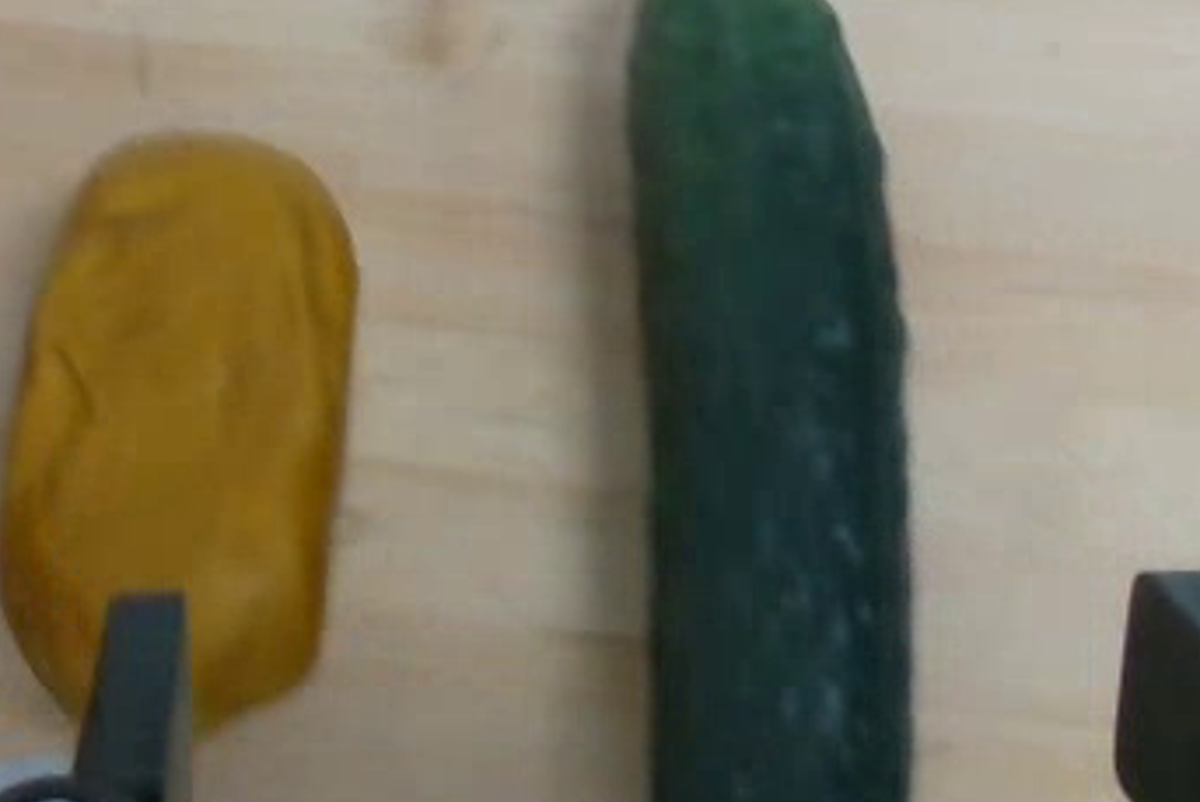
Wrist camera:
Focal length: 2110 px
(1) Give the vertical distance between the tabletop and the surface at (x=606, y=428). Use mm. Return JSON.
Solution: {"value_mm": 0}
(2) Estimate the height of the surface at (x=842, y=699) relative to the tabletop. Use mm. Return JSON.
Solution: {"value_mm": 32}
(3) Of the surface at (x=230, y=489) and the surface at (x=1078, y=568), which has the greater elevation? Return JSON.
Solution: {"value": "surface at (x=230, y=489)"}
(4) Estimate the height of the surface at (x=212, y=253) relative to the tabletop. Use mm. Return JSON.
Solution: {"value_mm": 50}
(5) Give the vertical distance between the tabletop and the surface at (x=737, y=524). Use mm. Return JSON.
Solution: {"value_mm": 35}
